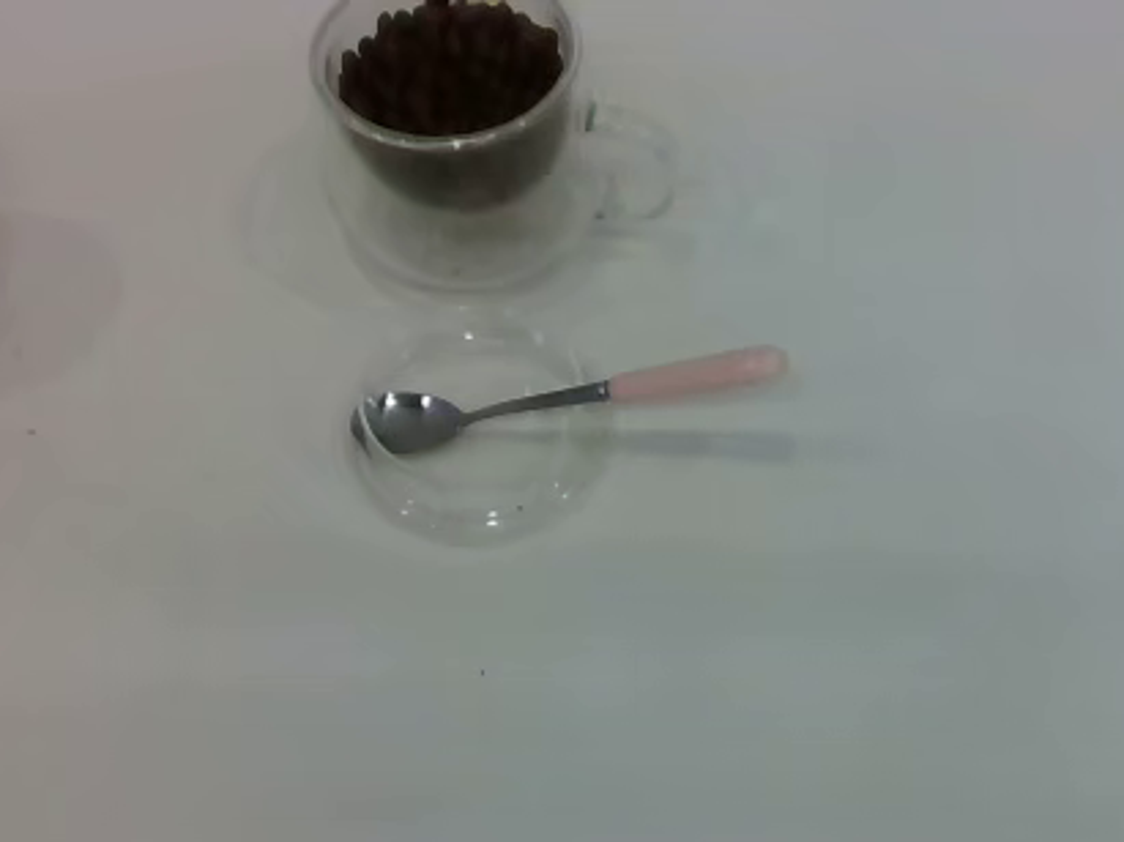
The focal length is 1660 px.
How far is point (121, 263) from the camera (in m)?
0.60
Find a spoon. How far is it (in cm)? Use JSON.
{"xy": [411, 422], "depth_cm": 56.7}
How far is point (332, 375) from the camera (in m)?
0.58
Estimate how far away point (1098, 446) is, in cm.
57.0
